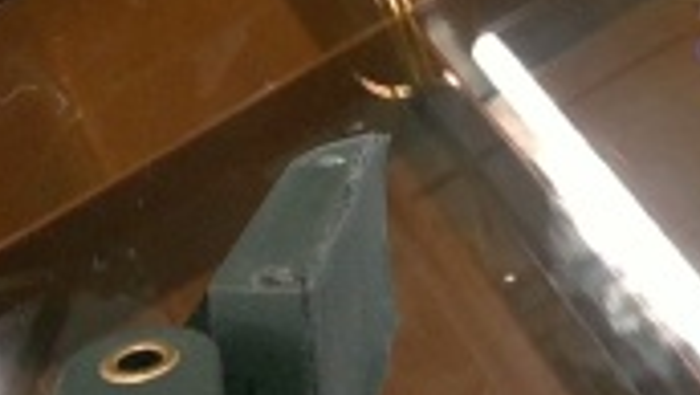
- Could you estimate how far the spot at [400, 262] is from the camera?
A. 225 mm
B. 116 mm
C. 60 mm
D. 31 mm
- A
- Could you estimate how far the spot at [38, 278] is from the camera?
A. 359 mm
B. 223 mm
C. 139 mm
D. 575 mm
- B
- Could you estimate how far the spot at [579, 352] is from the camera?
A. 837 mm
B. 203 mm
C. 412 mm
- B
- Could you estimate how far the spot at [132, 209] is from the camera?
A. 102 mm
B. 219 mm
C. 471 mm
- B
